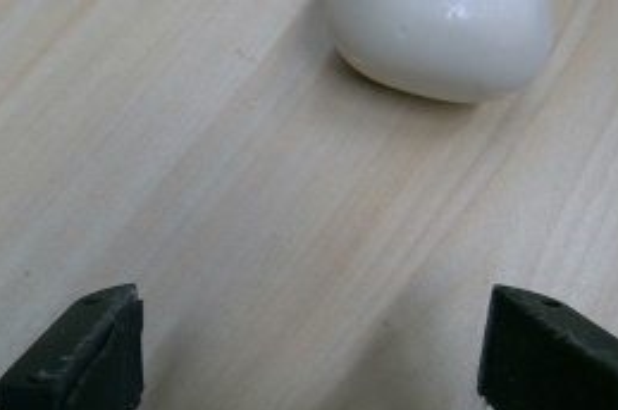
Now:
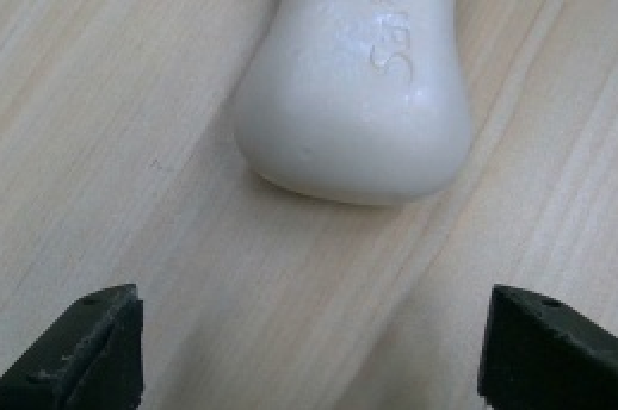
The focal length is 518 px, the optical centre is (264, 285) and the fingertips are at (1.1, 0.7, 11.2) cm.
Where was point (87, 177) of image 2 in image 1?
[169, 58]
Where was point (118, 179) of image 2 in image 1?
[200, 63]
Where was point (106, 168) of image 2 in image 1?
[189, 51]
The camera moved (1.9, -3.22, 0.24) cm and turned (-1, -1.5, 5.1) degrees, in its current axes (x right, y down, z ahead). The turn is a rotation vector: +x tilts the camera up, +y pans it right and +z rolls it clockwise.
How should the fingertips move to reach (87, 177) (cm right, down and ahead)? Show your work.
Match in image 1: (169, 58)
Lens distortion: small
With the camera's turn undone = (169, 58) rotated by (1, 1.5, -5.1) degrees = (162, 57)
Disparity in y = 57 − 177 = -120 px
Pixels from centre = 57 − 285 = -228 px
Depth = (focal length × move down − pixels from centre × move ahead) ÷ disparity = (518 × (-3.22) − (-228) × 0.24) ÷ (-120) = (-1667.96 − (-54.72)) ÷ (-120) = -1613.24 ÷ (-120) = 13.4 cm
Right of the camera = (x − centre x) × depth ÷ focal length = (87 − 264) × 13.4 ÷ 518 = -4.6 cm
Down from the camera = (y − centre y) × depth ÷ focal length = (177 − 285) × 13.4 ÷ 518 = -2.8 cm
Offset = (right, down, depth) − fingertips = (-4.6, -2.8, 13.4) − (1.1, 0.7, 11.2) = (-5.7, -3.5, 2.2) cm
Is that point where the fingertips would close? no
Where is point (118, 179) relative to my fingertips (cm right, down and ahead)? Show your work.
Match in image 1: (200, 63)
Lens distortion: small
With the camera's turn undone = (200, 63) rotated by (1, 1.5, -5.1) degrees = (193, 59)
Disparity in y = 59 − 179 = -120 px
Pixels from centre = 59 − 285 = -226 px
Depth = (focal length × move down − pixels from centre × move ahead) ÷ disparity = (518 × (-3.22) − (-226) × 0.24) ÷ (-120) = (-1667.96 − (-54.24)) ÷ (-120) = -1613.72 ÷ (-120) = 13.4 cm
Right of the camera = (x − centre x) × depth ÷ focal length = (118 − 264) × 13.4 ÷ 518 = -3.8 cm
Down from the camera = (y − centre y) × depth ÷ focal length = (179 − 285) × 13.4 ÷ 518 = -2.7 cm
Offset = (right, down, depth) − fingertips = (-3.8, -2.7, 13.4) − (1.1, 0.7, 11.2) = (-4.9, -3.4, 2.2) cm
Is that point where the fingertips would close? no
